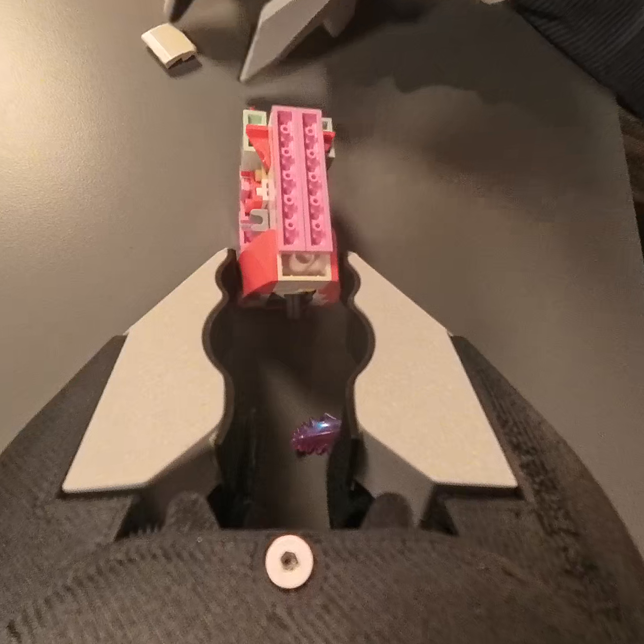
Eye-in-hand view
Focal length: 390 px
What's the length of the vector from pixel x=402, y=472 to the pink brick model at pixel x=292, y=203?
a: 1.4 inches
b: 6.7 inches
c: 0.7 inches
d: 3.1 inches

d: 3.1 inches

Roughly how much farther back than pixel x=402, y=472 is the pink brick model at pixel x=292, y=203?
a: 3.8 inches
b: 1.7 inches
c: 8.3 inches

b: 1.7 inches

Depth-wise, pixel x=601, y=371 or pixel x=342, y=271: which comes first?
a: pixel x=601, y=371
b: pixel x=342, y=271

b: pixel x=342, y=271

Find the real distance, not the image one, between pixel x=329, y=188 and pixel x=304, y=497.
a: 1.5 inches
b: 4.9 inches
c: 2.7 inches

b: 4.9 inches

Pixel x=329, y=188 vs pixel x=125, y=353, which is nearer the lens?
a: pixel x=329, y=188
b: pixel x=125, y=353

b: pixel x=125, y=353

